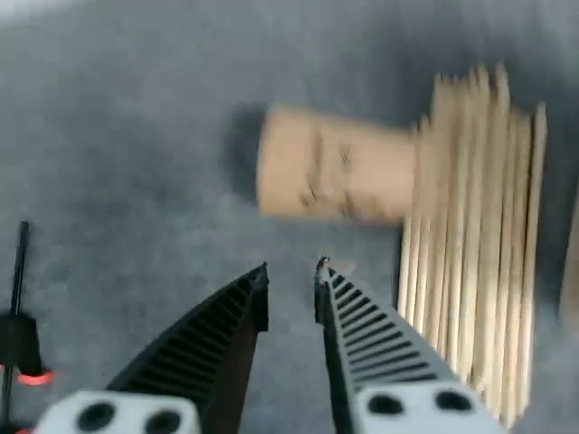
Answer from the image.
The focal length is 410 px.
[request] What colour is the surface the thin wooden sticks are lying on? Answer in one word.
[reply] Grey
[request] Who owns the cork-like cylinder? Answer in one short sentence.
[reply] I can't tell from the photo who owns it.
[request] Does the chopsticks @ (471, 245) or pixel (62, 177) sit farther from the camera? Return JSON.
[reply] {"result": "pixel (62, 177)"}
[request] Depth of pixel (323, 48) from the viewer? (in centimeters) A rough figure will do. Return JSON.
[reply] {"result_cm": 30}
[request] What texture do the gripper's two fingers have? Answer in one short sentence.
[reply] They have rows of raised ridges.
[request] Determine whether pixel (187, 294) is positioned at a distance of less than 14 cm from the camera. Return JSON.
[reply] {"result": false}
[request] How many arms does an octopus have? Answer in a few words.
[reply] It has eight arms
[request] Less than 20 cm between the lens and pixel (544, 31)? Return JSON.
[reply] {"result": false}
